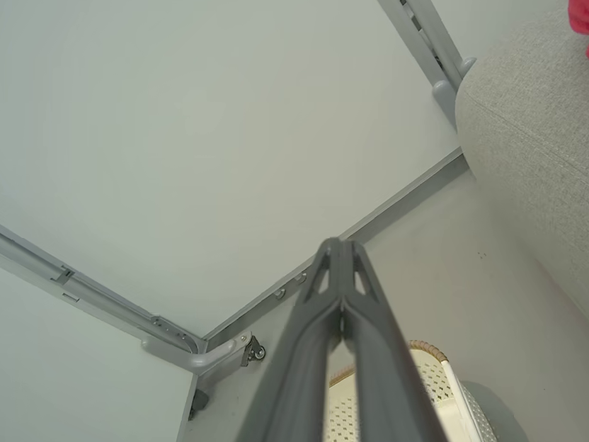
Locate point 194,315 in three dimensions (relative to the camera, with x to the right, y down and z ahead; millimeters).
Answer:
(-281, 269, 1016)

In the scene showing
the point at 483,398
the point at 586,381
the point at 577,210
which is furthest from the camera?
the point at 483,398

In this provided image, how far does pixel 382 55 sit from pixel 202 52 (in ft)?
1.112

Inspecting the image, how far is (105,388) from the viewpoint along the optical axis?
2.538ft

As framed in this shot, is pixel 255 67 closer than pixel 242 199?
Yes

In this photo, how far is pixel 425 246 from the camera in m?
0.729

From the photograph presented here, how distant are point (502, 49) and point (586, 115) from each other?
178 millimetres

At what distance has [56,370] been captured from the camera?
728mm

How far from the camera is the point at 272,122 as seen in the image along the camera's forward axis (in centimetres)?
72.2

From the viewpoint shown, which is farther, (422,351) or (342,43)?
(342,43)

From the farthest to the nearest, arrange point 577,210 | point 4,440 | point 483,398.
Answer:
point 4,440, point 483,398, point 577,210

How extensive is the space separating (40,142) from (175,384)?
0.629 metres

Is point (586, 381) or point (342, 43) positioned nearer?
point (586, 381)

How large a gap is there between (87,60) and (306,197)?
49.8cm

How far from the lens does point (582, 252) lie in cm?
23.5

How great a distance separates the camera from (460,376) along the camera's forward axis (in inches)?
20.02

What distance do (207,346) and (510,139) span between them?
1.003 metres

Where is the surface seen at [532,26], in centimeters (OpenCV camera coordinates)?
(25.2, -20.7, 33.7)

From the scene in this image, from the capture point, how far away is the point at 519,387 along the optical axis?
1.439 ft

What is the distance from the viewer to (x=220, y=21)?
0.628 m

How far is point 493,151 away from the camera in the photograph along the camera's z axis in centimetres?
34.4

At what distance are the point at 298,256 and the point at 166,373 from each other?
1.442 feet

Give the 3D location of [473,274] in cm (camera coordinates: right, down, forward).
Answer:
(32.5, 9.8, 60.1)
